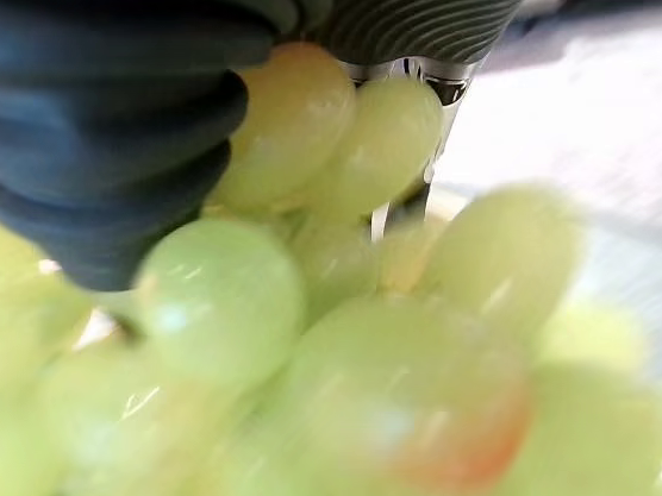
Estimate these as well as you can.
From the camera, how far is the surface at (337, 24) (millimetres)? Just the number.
94
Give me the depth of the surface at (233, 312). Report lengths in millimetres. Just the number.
65
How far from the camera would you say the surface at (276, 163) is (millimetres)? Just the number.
78
